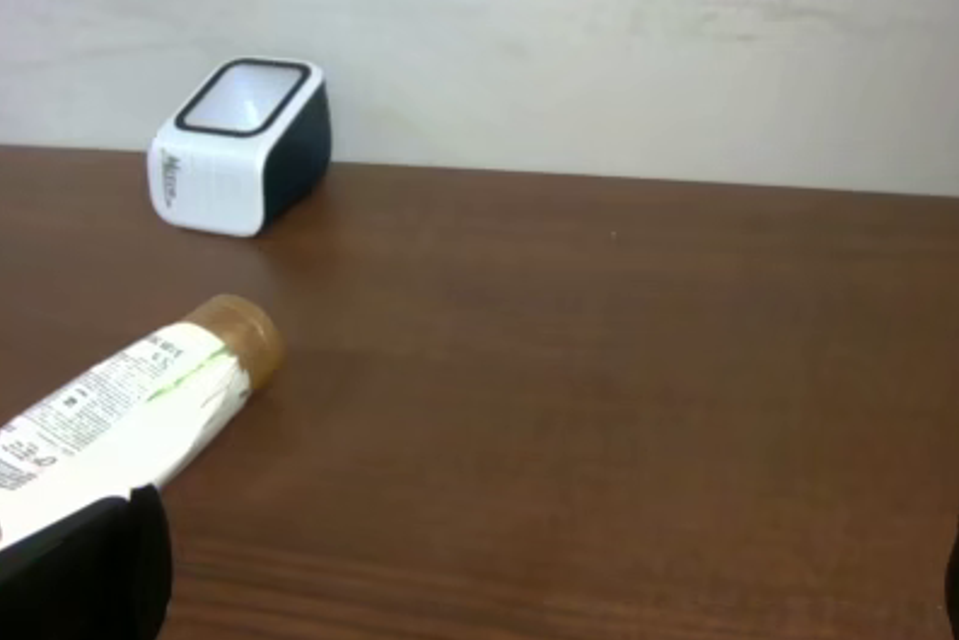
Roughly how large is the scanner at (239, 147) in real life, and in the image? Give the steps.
Actual size: about 12.7 cm
Edges: (148, 147), (332, 147)
Apparent size = 332 - 148 = 184 px
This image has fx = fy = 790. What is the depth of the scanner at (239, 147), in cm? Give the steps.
Distance from the camera = focal length * actual size / apparent size = 790 * 12.7 / 184 = 54.5 cm
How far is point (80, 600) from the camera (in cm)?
8.2
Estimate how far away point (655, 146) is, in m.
0.611
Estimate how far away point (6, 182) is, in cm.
60.5
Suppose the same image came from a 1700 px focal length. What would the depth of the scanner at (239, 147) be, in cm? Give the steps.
Distance from the camera = focal length * actual size / apparent size = 1700 * 12.7 / 184 = 117.3 cm
